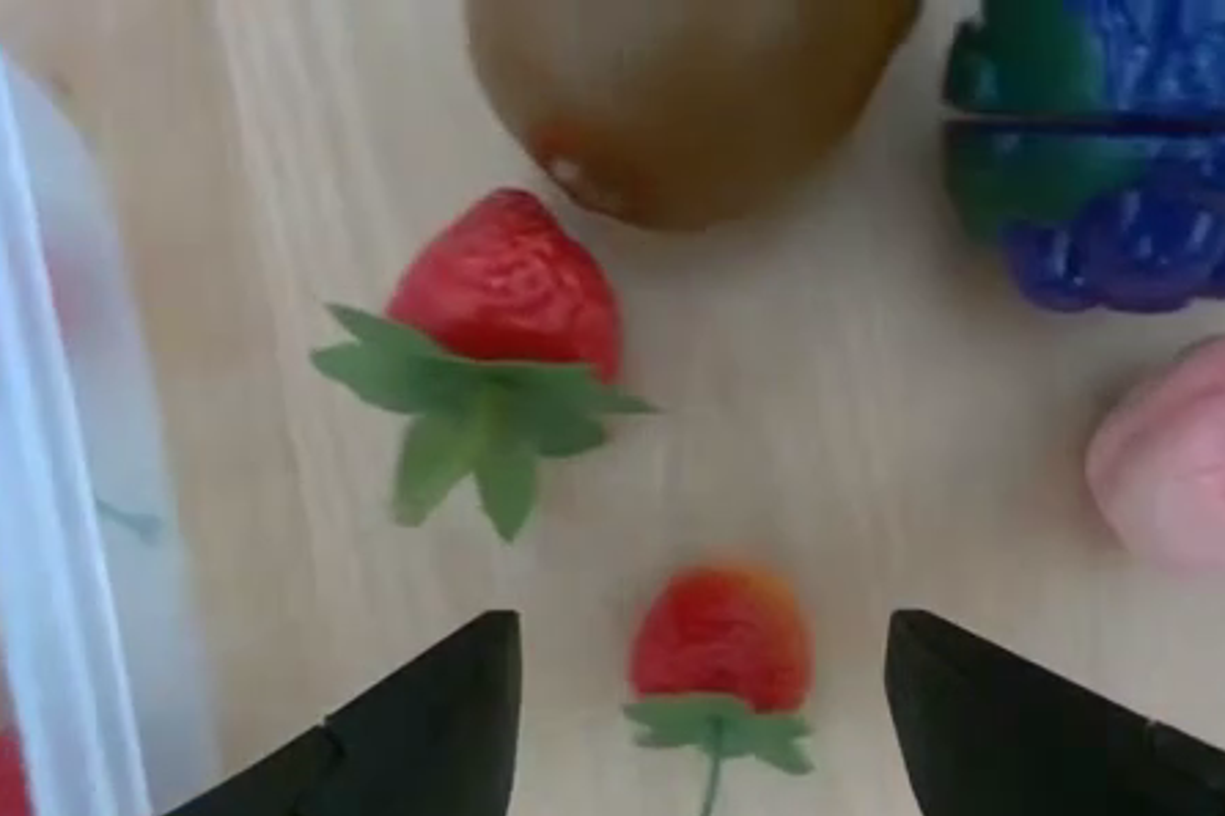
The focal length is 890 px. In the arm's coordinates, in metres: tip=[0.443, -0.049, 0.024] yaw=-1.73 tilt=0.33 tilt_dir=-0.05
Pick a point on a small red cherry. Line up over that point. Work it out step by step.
Small red cherry: pixel (723, 638)
Going straight down, the gripper lands at: (708, 641)
Gap right in the picture ≈ 0.002 m
Gap up in the picture ≈ 0.000 m
Picture right, in the arm's axes = (cos(yaw), sin(yaw)) = (cos(-1.73), sin(-1.73)) = (-0.159, -0.987)
Picture up, in the arm's axes = (-sin(yaw), cos(yaw)) = (0.987, -0.159)
Move = gap right × picture right + gap up × picture up = 0.002 × (-0.159, -0.987) + 0.000 × (0.987, -0.159) = (0.000, -0.002) m
Goal = tip + move = (0.443, -0.049) + (0.000, -0.002) = (0.443, -0.051) m
Distance to move = √(0.000² + (-0.002)²) = 0.002 m
Lined up to begin with (within 0.02 m)? 0.002 < 0.02, so yes
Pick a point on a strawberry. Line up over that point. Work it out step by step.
Strawberry: pixel (501, 311)
Going straight down, the gripper lands at: (708, 641)
Gap right in the picture ≈ -0.025 m
Gap up in the picture ≈ 0.042 m
Picture right, in the arm's axes = (cos(yaw), sin(yaw)) = (cos(-1.73), sin(-1.73)) = (-0.159, -0.987)
Picture up, in the arm's axes = (-sin(yaw), cos(yaw)) = (0.987, -0.159)
Move = gap right × picture right + gap up × picture up = -0.025 × (-0.159, -0.987) + 0.042 × (0.987, -0.159) = (0.045, 0.018) m
Goal = tip + move = (0.443, -0.049) + (0.045, 0.018) = (0.488, -0.031) m
Distance to move = √(0.045² + 0.018²) = 0.048 m
Lined up to begin with (within 0.02 m)? 0.048 ≥ 0.02, so no
